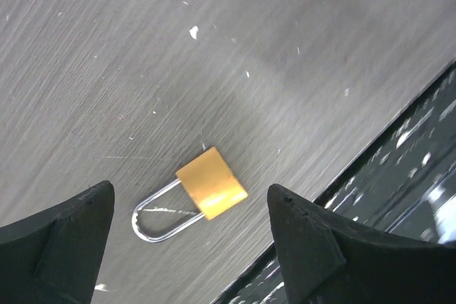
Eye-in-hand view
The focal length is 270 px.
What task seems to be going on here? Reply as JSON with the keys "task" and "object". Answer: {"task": "reaching to pick up an object", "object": "small brass-coloured padlock"}
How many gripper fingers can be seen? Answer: Two gripper fingers can be seen.
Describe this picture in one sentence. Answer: A small padlock with a brass-coloured body and a long silver shackle lies on a scuffed grey surface between two dark gripper fingers, with something dark and shiny at the right edge.
Tell me the sideways offset of the small padlock seen at x=213, y=183 relative to the end effector. Reply in plain English. Answer: Probably 2.0 cm to the right.
